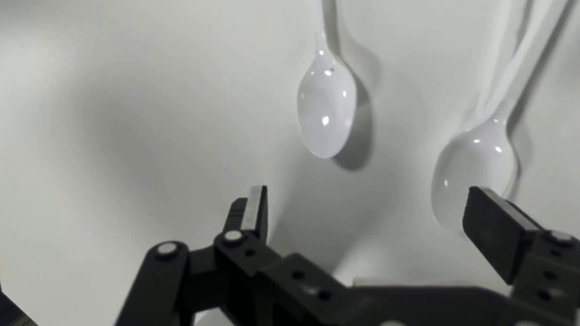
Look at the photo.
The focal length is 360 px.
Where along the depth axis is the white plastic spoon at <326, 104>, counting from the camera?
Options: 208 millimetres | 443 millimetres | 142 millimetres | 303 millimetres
208 millimetres
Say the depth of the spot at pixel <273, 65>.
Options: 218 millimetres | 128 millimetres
218 millimetres
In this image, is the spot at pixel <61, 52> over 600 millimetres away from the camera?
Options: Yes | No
No
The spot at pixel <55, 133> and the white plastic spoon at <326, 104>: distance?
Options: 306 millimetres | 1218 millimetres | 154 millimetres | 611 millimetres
306 millimetres
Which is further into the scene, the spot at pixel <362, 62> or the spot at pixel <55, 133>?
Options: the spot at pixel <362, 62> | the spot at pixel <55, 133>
the spot at pixel <55, 133>
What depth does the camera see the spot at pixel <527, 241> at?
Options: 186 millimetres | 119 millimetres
119 millimetres
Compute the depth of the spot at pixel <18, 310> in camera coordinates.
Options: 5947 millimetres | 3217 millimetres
3217 millimetres
